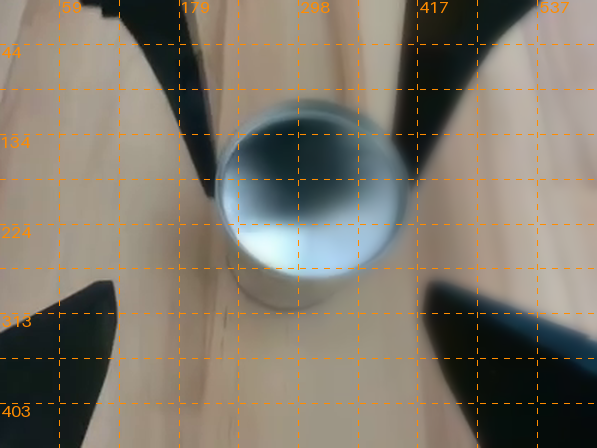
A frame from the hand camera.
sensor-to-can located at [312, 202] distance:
17 cm
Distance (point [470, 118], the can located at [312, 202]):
19 cm
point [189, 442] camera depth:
22 cm
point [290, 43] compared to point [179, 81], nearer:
point [179, 81]
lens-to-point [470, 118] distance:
31 cm
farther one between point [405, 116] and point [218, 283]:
point [218, 283]
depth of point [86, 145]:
27 cm
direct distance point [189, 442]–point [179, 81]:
17 cm
